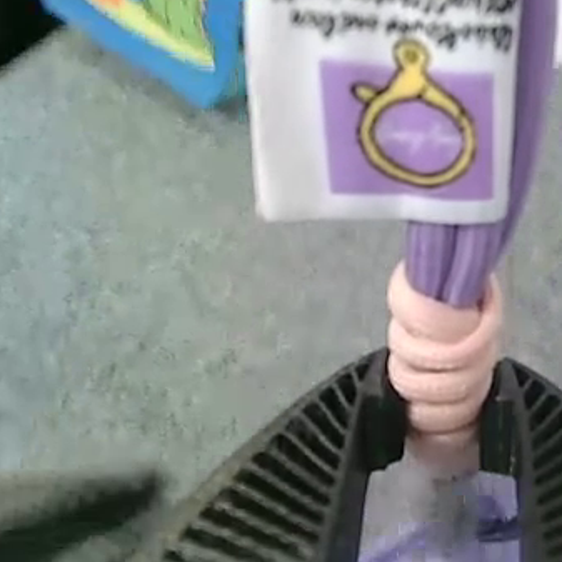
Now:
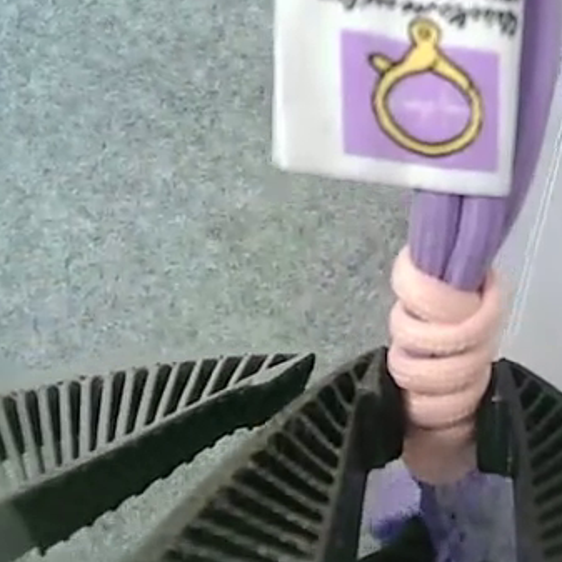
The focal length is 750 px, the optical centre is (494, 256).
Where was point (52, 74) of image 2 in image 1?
out of view
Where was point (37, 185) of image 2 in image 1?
out of view
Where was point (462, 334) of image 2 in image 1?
moved
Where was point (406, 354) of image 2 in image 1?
on the gripper
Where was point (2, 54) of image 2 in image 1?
out of view
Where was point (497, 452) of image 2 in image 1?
on the gripper
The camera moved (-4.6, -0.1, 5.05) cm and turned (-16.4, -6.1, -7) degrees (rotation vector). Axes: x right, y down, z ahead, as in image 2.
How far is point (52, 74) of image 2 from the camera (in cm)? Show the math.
In image 1: out of view, so can't triangulate
Depth by eye ≈ 39.5 cm
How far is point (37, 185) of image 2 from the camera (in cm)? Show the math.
In image 1: out of view, so can't triangulate
Depth by eye ≈ 37.2 cm
